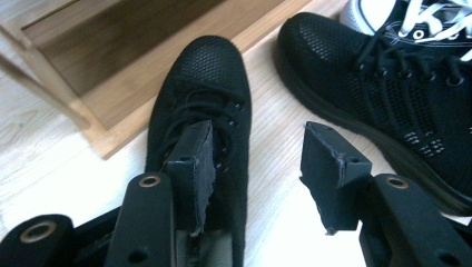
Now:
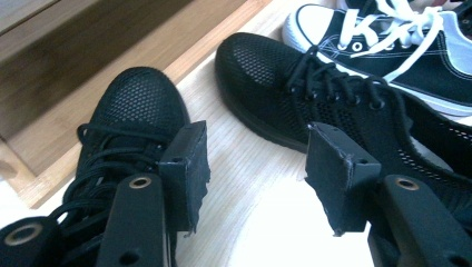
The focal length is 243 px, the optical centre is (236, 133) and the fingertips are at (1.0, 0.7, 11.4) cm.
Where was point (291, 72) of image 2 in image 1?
[360, 50]
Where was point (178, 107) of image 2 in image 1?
[244, 75]
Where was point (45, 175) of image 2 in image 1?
[115, 129]
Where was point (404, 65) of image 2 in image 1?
[468, 54]
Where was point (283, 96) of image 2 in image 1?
[349, 72]
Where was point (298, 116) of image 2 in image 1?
[364, 92]
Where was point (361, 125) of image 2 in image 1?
[432, 102]
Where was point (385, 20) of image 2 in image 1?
[451, 9]
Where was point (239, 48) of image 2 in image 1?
[306, 26]
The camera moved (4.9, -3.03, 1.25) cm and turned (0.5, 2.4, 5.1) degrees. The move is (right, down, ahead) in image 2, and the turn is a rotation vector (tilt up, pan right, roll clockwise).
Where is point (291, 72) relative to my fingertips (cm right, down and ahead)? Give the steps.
Match in image 1: (360, 50)
Lens distortion: small
With the camera's turn undone = (360, 50) rotated by (-0.5, -2.4, -5.1) degrees = (340, 44)
Shift in x = 340 − 291 = 49 px
Pixels from centre = 340 − 236 = 104 px
Depth = (focal length × move right − pixels from centre × move ahead) / shift = (243 × 4.9 − 104 × 1.25) / 49 = (1190.7 − 130) / 49 = 1060.7 / 49 = 21.6 cm
Right of the camera = (x − centre x) × depth / focal length = (291 − 236) × 21.6 / 243 = 4.9 cm
Down from the camera = (y − centre y) × depth / focal length = (72 − 133) × 21.6 / 243 = -5.4 cm
From the fingertips = (right, down, depth) − fingertips = (4.9, -5.4, 21.6) − (1.0, 0.7, 11.4) = (3.9, -6.1, 10.2) cm
Is that point where the fingertips would close? no
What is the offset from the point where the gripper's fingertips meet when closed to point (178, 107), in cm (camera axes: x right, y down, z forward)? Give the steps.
Match in image 1: (244, 75)
Lens distortion: small
With the camera's turn undone = (244, 75) rotated by (-0.5, -2.4, -5.1) degrees = (229, 77)
Shift in x = 229 − 178 = 51 px
Pixels from centre = 229 − 236 = -7 px
Depth = (focal length × move right − pixels from centre × move ahead) / shift = (243 × 4.9 − (-7) × 1.25) / 51 = (1190.7 − (-8.75)) / 51 = 1199.45 / 51 = 23.5 cm
Right of the camera = (x − centre x) × depth / focal length = (178 − 236) × 23.5 / 243 = -5.6 cm
Down from the camera = (y − centre y) × depth / focal length = (107 − 133) × 23.5 / 243 = -2.5 cm
From the fingertips = (right, down, depth) − fingertips = (-5.6, -2.5, 23.5) − (1.0, 0.7, 11.4) = (-6.6, -3.2, 12.1) cm
Is that point where the fingertips would close? no
